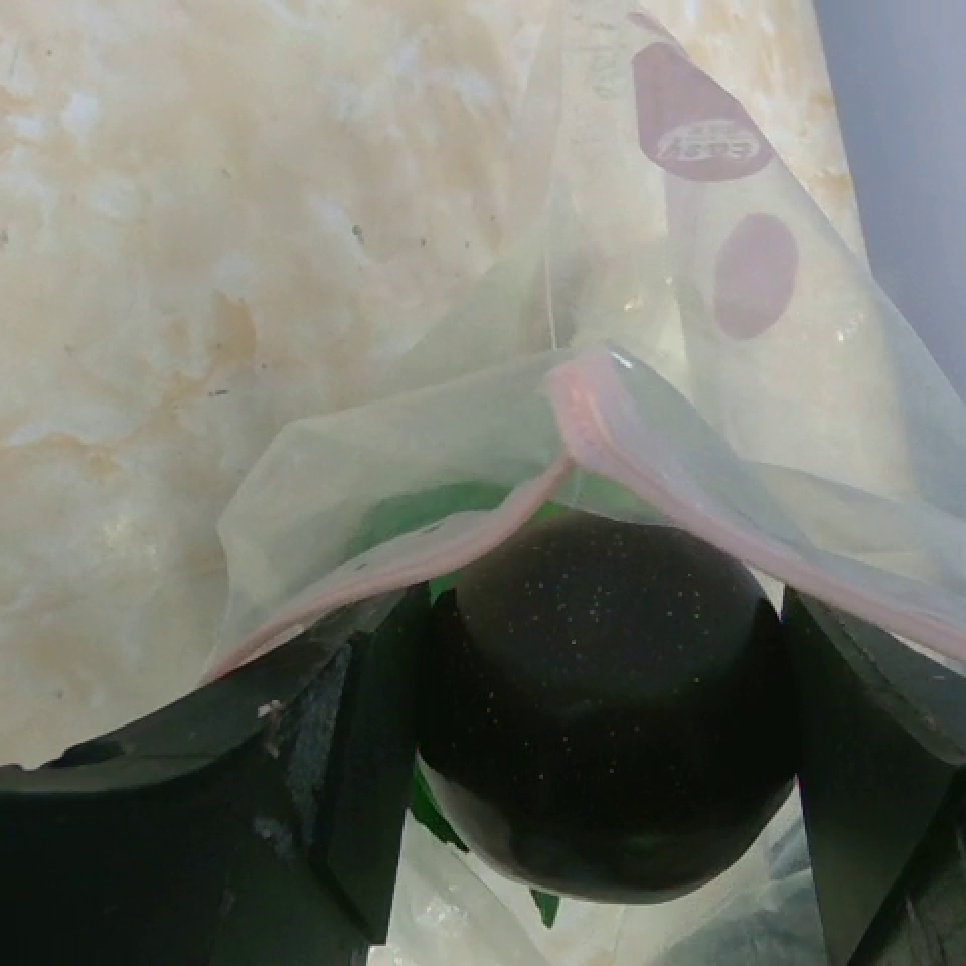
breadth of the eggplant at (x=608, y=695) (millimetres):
54
